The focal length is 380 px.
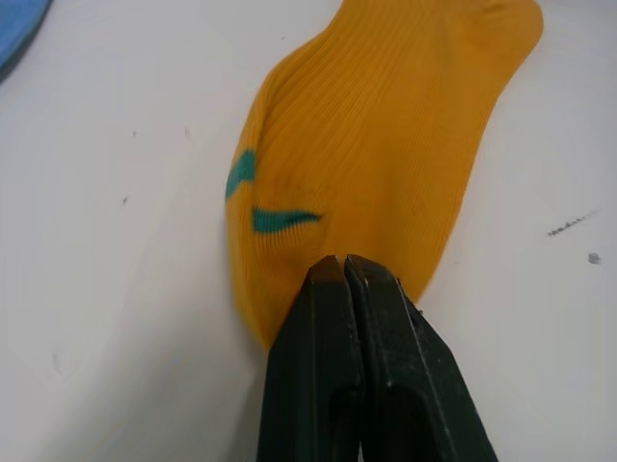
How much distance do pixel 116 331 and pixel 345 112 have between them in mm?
93

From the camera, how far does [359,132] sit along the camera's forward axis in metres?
0.120

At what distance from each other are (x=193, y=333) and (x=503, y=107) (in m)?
0.142

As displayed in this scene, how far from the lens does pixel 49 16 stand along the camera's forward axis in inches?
6.53

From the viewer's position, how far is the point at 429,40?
149 millimetres

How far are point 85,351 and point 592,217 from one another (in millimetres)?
158

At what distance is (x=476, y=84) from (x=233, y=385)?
13.5 cm

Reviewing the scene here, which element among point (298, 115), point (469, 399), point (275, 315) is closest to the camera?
point (469, 399)

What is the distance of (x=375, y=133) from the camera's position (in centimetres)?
12.1

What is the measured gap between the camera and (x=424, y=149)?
121mm

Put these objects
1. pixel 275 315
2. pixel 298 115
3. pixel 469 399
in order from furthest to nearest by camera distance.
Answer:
pixel 298 115 > pixel 275 315 > pixel 469 399

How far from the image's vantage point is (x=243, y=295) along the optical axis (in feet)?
0.295

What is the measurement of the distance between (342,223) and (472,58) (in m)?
0.100

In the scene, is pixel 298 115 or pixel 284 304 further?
pixel 298 115

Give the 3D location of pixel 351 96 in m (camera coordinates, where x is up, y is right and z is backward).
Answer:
(0.045, 0.014, -0.129)

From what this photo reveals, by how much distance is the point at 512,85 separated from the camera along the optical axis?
16.0 cm

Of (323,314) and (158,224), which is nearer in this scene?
(323,314)

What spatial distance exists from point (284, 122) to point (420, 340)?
79 mm

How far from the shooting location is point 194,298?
0.101m

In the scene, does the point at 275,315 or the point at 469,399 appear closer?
the point at 469,399

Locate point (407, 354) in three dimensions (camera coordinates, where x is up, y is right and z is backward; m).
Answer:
(-0.020, 0.016, -0.060)

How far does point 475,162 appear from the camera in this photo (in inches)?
5.01

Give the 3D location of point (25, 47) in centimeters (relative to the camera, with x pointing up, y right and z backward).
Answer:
(7.5, -11.6, -15.4)
